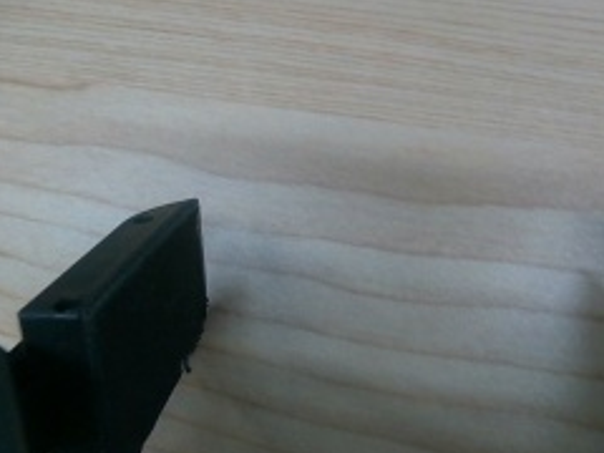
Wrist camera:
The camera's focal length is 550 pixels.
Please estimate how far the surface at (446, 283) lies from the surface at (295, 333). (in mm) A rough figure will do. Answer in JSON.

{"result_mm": 30}

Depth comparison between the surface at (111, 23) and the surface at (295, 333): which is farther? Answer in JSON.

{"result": "surface at (111, 23)"}

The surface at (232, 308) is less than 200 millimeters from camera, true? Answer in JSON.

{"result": true}

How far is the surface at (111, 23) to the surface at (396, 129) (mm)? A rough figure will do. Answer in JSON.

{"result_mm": 78}

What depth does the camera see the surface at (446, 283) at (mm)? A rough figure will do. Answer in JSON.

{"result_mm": 103}

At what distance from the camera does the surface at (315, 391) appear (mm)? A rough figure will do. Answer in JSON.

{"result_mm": 99}

